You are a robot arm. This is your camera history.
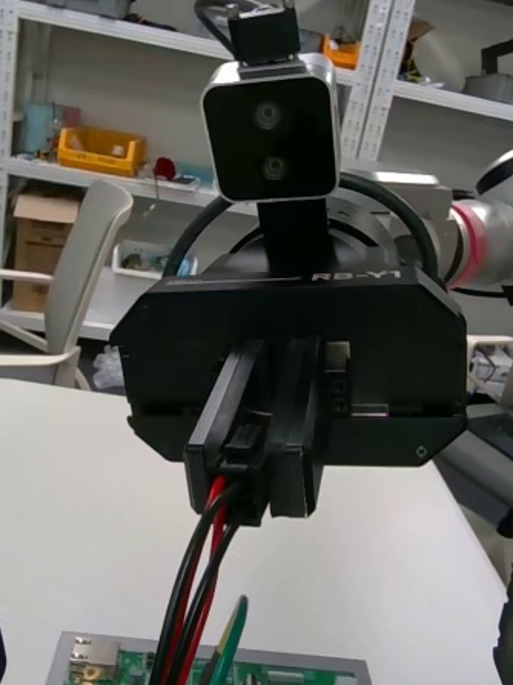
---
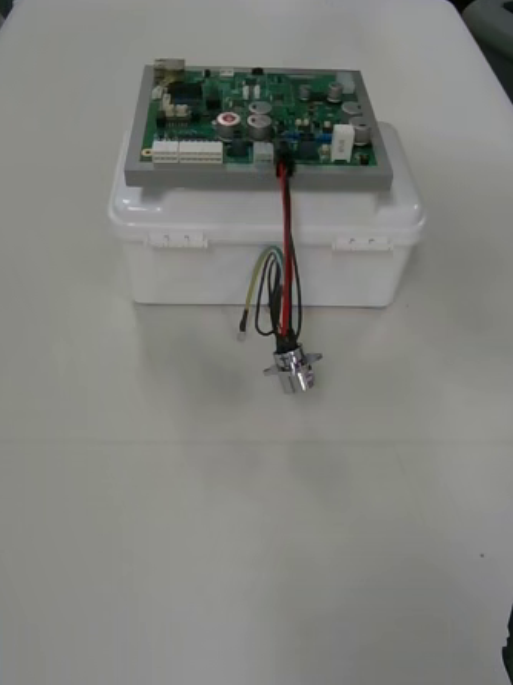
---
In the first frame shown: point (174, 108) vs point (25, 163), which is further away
point (174, 108)
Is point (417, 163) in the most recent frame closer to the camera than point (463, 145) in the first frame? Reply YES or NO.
YES
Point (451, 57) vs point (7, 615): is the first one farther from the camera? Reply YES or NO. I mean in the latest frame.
YES
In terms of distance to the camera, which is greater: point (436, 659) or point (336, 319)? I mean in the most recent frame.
point (336, 319)
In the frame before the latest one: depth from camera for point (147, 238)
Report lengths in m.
2.84
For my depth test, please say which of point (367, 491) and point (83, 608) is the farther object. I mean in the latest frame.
point (367, 491)
